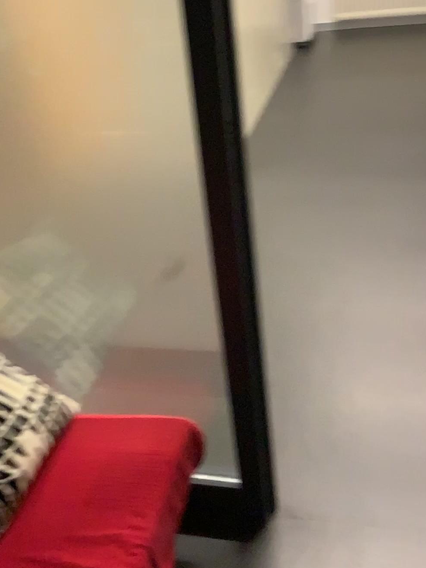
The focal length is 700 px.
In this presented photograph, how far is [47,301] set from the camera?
176 centimetres

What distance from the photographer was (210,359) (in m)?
1.81

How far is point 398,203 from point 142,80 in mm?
2264

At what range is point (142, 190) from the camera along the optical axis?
4.82 feet

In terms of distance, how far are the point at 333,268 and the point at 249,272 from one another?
1.47 metres

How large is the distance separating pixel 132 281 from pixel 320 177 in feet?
7.44

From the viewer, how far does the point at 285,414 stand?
213 cm

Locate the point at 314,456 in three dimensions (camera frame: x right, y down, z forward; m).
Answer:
(0.29, 0.49, 2.01)

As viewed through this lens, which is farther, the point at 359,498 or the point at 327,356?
the point at 327,356

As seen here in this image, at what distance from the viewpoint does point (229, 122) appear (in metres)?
1.30

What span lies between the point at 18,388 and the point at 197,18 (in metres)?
0.87

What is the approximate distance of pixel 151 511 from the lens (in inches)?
55.7

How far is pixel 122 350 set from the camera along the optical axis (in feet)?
6.13

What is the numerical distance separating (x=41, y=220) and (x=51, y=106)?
0.95 feet

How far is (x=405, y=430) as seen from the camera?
6.72 feet

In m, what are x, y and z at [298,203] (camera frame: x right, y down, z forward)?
(0.43, -0.40, 3.47)

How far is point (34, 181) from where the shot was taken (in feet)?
5.02

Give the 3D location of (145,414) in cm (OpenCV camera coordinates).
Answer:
(-16, 32, 171)

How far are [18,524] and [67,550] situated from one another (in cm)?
14
